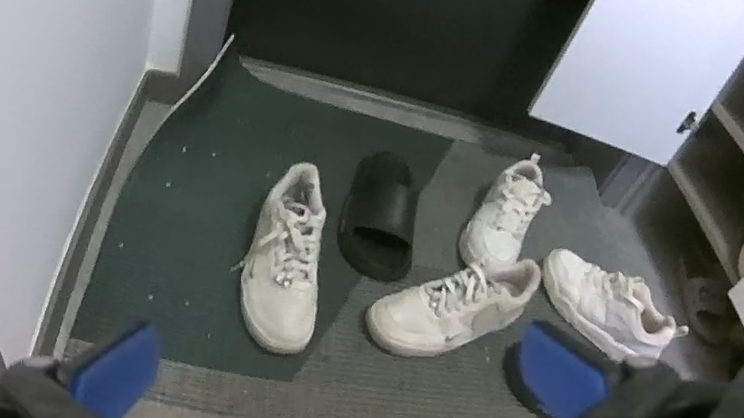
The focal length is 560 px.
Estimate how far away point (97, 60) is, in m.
0.615
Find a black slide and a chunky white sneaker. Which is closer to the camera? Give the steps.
Black slide: at (380, 204), depth ≈ 90.1 cm
Chunky white sneaker: at (279, 289), depth ≈ 71.8 cm
Comparison: 71.8 < 90.1
Closer: chunky white sneaker
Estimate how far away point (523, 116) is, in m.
1.299
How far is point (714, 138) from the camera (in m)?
1.065
